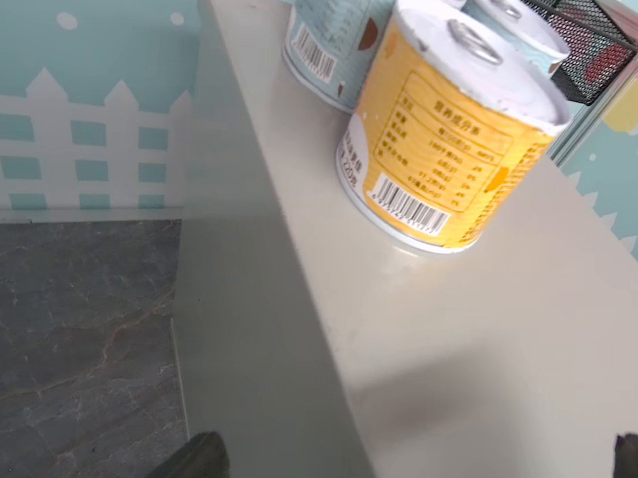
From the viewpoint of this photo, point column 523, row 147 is 4.6 inches away.
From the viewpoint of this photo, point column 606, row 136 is 27.8 inches away.
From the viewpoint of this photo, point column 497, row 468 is 4.0 inches away.
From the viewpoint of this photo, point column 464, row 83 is 4.2 inches away.
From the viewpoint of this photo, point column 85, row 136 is 20.2 inches away.
